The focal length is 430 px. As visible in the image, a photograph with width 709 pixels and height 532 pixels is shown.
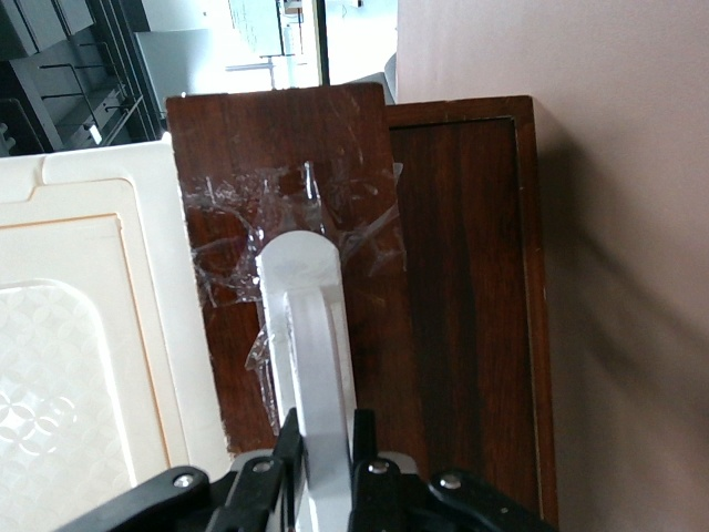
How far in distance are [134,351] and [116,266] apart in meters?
0.051

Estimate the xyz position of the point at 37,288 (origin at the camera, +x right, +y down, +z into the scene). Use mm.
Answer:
(-180, 9, 239)

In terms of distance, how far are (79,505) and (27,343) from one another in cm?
10.7

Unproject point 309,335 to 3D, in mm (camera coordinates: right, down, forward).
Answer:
(-16, 20, 140)

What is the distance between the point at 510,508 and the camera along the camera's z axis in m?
0.097

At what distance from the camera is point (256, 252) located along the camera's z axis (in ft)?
0.539

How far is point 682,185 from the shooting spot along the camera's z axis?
17.3 cm

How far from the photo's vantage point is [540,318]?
28.9 centimetres

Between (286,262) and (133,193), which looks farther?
(133,193)

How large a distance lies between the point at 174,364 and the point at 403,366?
0.151m

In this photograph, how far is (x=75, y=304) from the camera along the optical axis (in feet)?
0.800

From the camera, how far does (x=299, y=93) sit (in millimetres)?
159

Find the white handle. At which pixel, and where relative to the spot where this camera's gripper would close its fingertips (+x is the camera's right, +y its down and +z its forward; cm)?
[311,354], offset (-0.3, -2.6, -2.5)

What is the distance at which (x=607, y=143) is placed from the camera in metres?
0.211

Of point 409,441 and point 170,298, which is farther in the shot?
point 170,298

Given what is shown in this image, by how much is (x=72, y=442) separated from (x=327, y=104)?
25.0 cm

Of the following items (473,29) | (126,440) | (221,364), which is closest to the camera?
(221,364)

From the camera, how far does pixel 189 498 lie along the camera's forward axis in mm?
102
